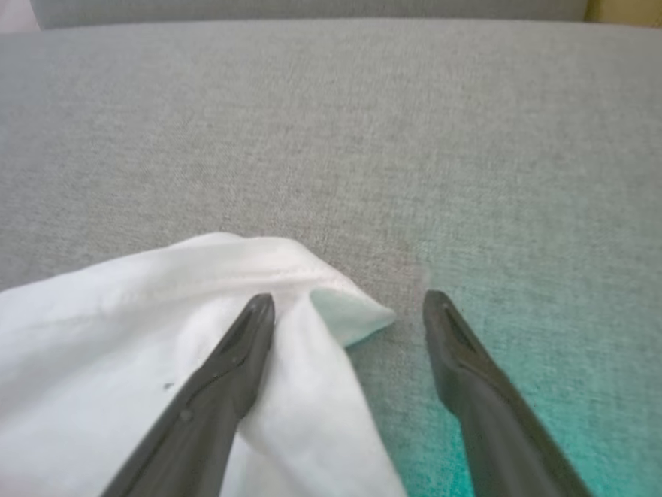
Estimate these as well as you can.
Estimate the camera's range to the surface at (599, 436). Reply in plain English. Answer: From the look of it, the surface at (599, 436) is 3.4 inches from the camera.
Is the surface at (388, 120) farther from the camera than the surface at (308, 219), or is it the other way around? Reply in plain English. Answer: Seen from the camera, of the surface at (388, 120) and the surface at (308, 219) the further one is the surface at (388, 120).
please estimate depth for the surface at (223, 377)
Reply in plain English. Answer: Relative to the camera, the surface at (223, 377) sits at a depth of 3.1 inches.
Which of these is closer to the viewer: the surface at (622, 240) or the surface at (166, 59)? Reply in plain English. Answer: Weighing the surface at (622, 240) against the surface at (166, 59) for camera distance, the nearer is the surface at (622, 240).
Taking depth into account, what's the distance between the surface at (166, 59) and the surface at (223, 377)? Reply in plain English. Answer: From the surface at (166, 59) to the surface at (223, 377) it is 7.6 inches.
